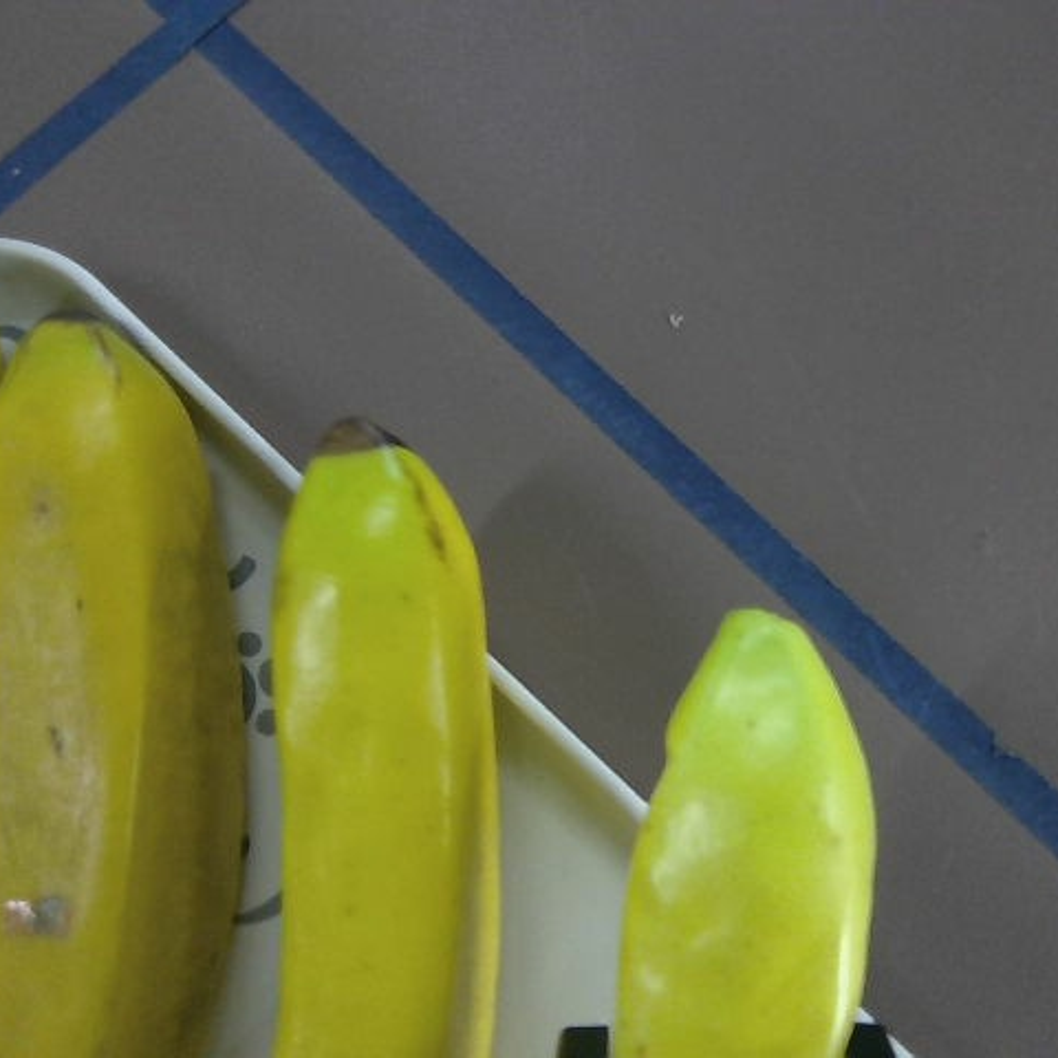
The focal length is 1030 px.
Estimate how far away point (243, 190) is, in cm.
22.4
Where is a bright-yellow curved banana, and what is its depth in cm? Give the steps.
Pixel: (382, 710)
Endpoints: (279, 739), (492, 737)
Size in the image = √((492 − 279)² + (739 − 737)²) = 213 px
Physical size ≈ 3.3 cm
Distance from the camera = focal length × physical size / size in the image = 1030 × 3.3 / 213 = 16.0 cm
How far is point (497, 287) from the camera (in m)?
0.220
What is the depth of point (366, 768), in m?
0.155
